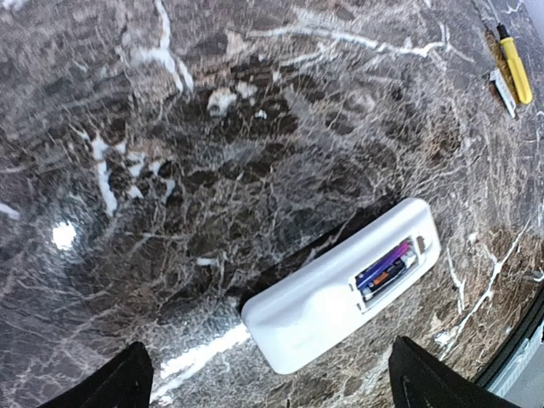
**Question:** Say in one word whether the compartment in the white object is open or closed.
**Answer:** Open

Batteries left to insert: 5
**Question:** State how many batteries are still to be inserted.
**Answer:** 5 batteries

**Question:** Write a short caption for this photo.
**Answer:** A white device with its batteries showing lies on a dark marbled surface near a yellow-handled tool.

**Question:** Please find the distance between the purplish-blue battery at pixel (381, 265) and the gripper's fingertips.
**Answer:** ~88 mm

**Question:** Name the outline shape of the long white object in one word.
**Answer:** Rectangular

